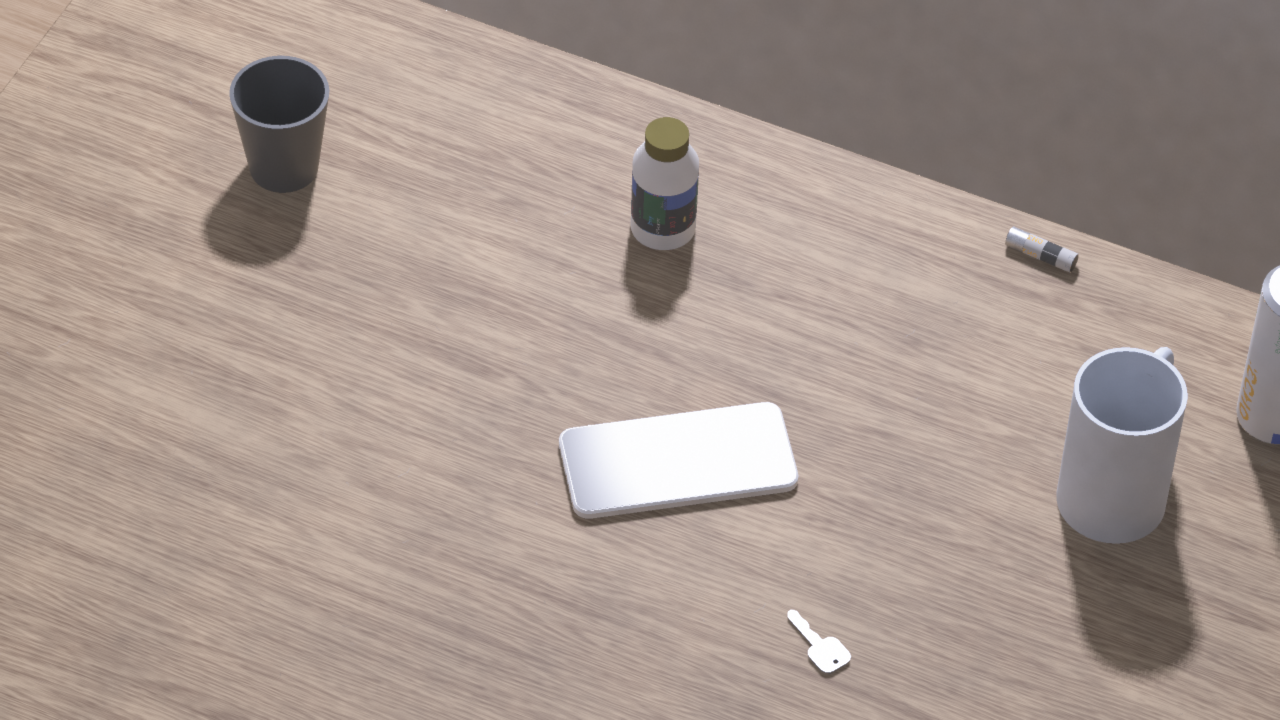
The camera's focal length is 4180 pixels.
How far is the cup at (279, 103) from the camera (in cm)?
292.0
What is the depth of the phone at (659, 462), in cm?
278.7
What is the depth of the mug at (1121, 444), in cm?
281.5
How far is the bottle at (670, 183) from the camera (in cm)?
283.0
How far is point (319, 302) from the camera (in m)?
2.856
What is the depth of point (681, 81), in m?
3.537
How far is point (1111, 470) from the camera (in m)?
2.684
